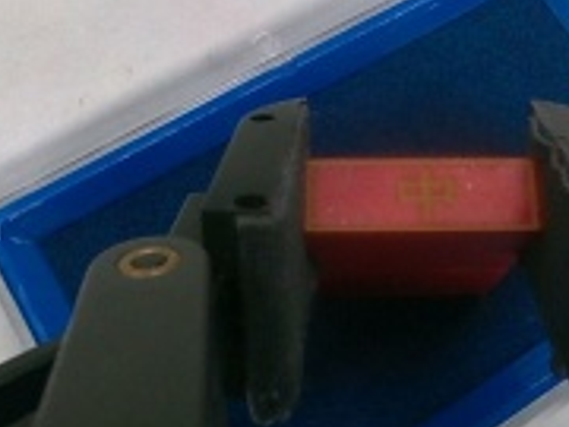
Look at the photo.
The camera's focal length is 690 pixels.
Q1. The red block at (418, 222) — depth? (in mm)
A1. roughly 99 mm

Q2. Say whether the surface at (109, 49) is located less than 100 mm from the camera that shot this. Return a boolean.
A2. false

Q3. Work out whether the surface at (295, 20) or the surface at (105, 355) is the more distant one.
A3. the surface at (295, 20)

